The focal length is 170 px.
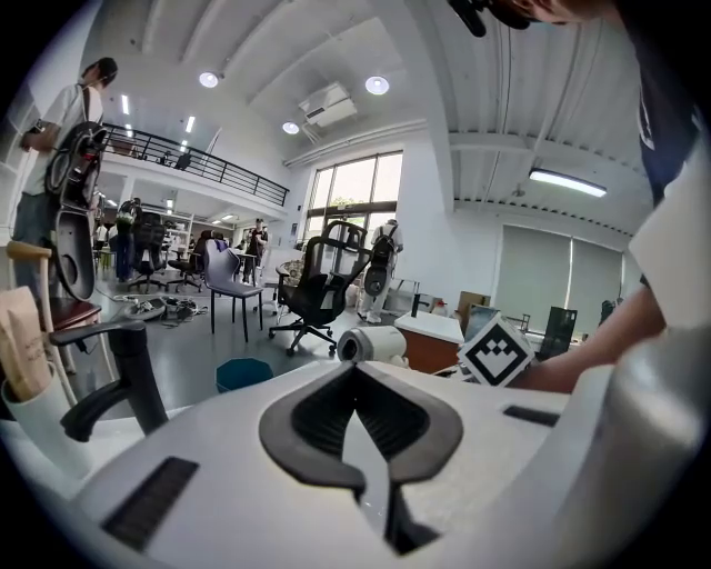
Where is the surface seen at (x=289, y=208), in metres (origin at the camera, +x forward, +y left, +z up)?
(5.857, 2.461, 2.780)

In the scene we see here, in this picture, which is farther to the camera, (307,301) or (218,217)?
(218,217)

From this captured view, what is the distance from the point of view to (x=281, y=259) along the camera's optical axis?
1.844m

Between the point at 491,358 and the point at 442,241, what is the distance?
3842 millimetres

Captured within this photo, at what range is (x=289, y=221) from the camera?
5.814 meters

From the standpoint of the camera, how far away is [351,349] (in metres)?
0.258

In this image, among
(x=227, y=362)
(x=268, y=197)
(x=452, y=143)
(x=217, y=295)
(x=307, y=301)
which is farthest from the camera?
(x=268, y=197)

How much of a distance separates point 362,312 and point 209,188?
5.246m

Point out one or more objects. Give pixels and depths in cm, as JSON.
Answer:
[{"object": "dryer", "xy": [372, 346], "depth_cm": 24.1}]

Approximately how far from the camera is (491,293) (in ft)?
9.366

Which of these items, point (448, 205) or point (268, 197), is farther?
point (268, 197)

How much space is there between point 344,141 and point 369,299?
4900mm

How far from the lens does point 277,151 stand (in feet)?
15.906

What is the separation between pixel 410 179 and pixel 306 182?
12.489 feet

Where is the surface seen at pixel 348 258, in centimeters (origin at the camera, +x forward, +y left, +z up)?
(117.7, 4.0, 16.1)

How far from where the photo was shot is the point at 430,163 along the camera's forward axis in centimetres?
347.9

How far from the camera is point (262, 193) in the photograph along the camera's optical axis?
16.662 ft

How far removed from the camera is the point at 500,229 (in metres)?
2.789
